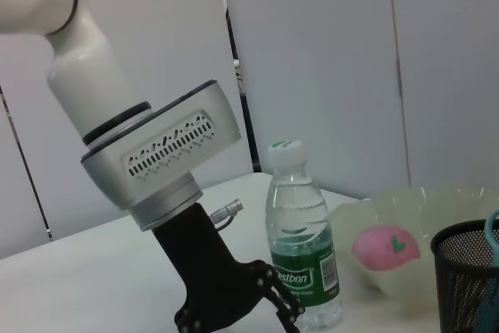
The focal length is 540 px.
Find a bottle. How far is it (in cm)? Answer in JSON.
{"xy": [299, 232], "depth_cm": 48.0}
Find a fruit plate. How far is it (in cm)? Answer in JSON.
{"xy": [422, 210], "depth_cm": 64.7}
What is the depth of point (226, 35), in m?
0.987
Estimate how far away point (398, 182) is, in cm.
74.5
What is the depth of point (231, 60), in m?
1.004
